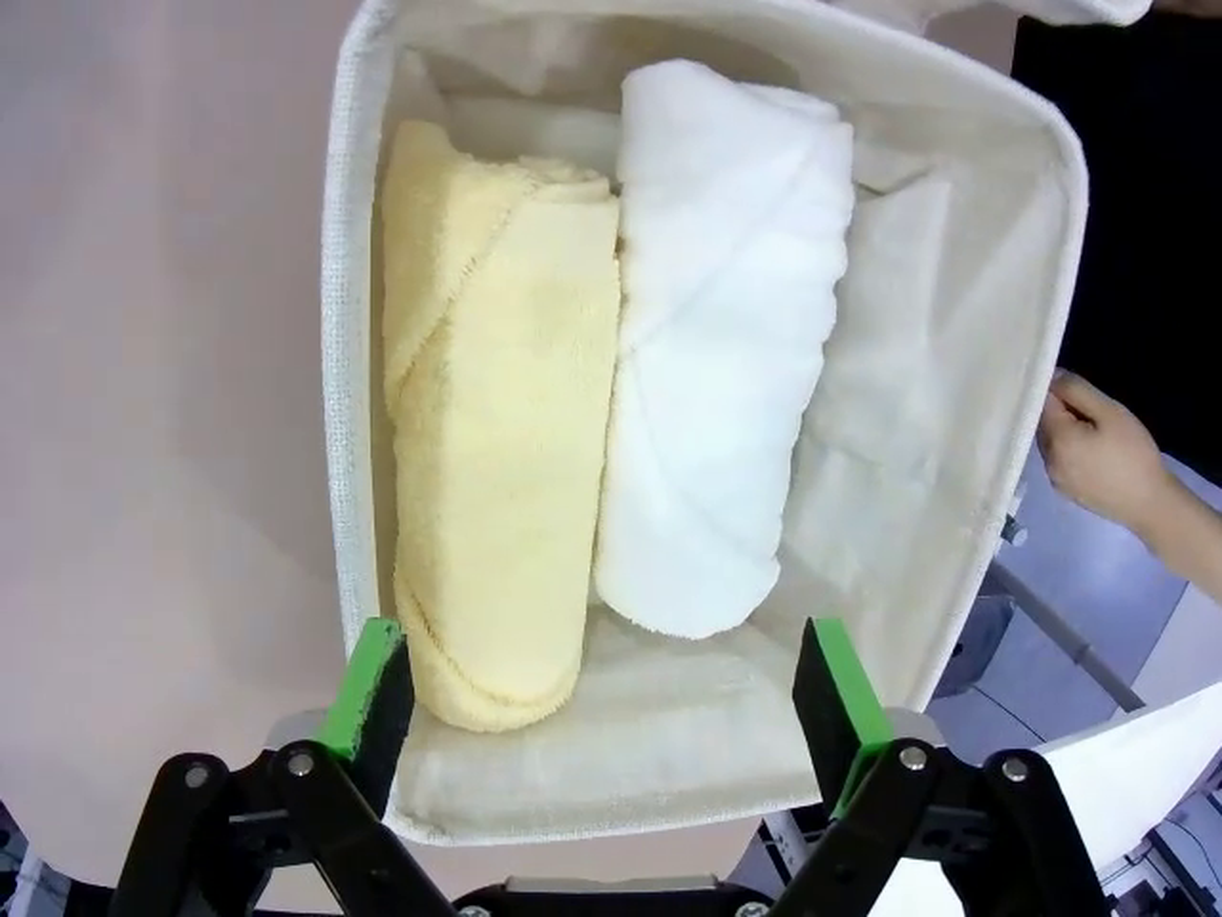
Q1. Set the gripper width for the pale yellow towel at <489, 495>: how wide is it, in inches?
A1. 2.9

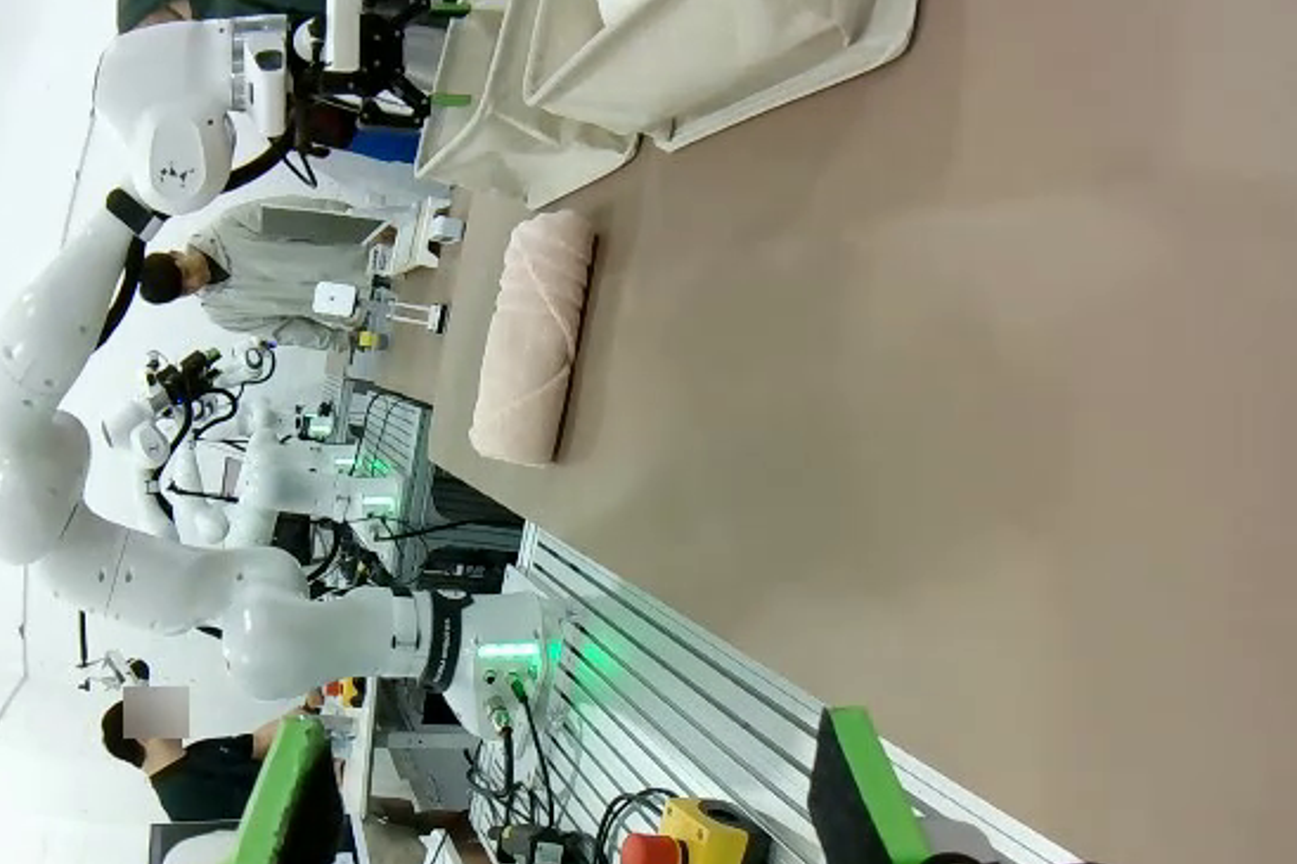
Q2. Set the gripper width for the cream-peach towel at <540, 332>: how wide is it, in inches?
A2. 3.0

